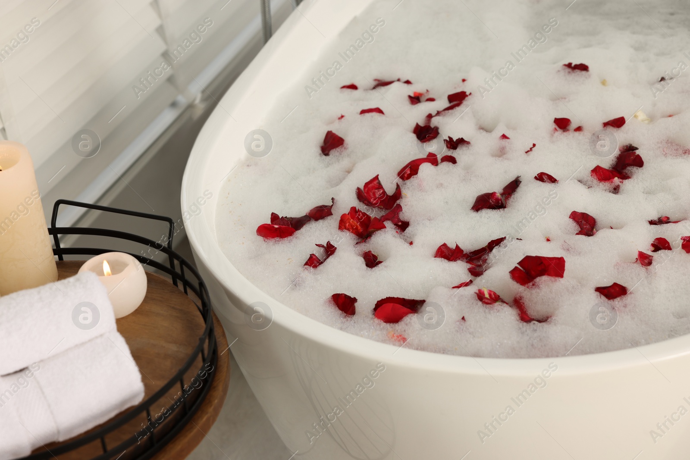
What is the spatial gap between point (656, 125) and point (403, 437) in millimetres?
1121

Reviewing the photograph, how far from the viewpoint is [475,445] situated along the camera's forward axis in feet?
3.37

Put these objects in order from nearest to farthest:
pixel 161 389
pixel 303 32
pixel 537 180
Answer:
pixel 161 389 → pixel 537 180 → pixel 303 32

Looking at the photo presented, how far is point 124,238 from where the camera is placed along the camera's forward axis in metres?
1.04

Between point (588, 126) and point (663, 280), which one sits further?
point (588, 126)

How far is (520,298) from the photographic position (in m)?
1.18

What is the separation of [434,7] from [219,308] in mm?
1485

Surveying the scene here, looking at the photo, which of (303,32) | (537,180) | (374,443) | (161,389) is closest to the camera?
(161,389)

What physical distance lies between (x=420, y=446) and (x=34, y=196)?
2.49 ft

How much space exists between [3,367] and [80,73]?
1.02 m

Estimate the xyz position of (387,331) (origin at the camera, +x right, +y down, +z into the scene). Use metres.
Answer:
(0.08, 0.19, 1.12)

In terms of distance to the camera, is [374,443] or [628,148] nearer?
[374,443]

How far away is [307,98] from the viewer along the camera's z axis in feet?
5.85

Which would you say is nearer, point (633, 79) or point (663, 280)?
point (663, 280)

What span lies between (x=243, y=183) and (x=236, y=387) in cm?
71

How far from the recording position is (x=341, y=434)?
1.18 metres

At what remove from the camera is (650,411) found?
1.02 m

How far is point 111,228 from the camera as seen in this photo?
1784 millimetres

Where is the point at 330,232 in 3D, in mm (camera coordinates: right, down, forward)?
(-32, 5, 1374)

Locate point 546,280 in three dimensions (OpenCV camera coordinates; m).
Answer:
(0.40, 0.10, 1.19)

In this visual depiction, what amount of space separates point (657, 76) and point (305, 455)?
4.90 feet

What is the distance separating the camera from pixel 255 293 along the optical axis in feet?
3.60

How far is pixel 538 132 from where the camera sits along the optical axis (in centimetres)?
164
